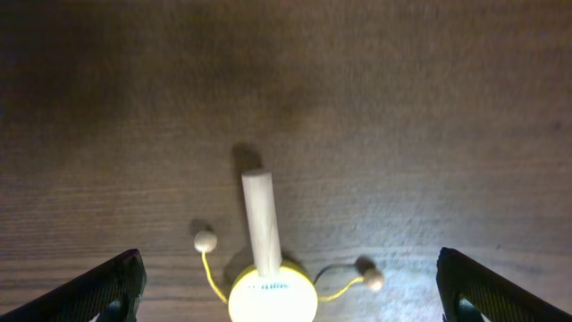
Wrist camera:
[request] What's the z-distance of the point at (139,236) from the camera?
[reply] 16.5 cm from the camera.
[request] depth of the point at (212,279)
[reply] I'd estimate 17.0 cm.
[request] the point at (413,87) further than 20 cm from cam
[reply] no
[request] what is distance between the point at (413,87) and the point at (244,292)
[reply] Close to 14.7 cm.
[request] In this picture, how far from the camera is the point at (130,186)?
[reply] 16.1 cm, roughly.
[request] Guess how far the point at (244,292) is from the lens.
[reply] 16.0 cm.
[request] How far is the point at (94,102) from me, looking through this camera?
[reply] Roughly 15.4 cm from the viewpoint.
